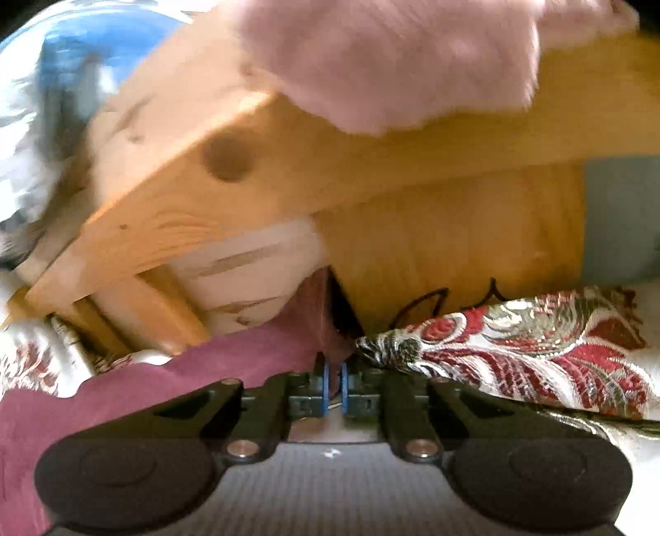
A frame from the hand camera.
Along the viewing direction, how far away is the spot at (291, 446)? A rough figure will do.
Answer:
58mm.
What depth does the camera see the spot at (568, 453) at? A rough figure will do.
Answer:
42mm.
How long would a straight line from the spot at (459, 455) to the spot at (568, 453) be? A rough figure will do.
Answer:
25mm.
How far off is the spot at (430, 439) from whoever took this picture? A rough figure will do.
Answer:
58mm.
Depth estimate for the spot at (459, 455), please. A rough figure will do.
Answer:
51mm.
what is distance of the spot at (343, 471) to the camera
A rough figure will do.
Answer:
49mm.
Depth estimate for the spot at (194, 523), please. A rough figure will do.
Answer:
33mm.
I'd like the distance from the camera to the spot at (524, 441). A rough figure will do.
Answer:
50mm.
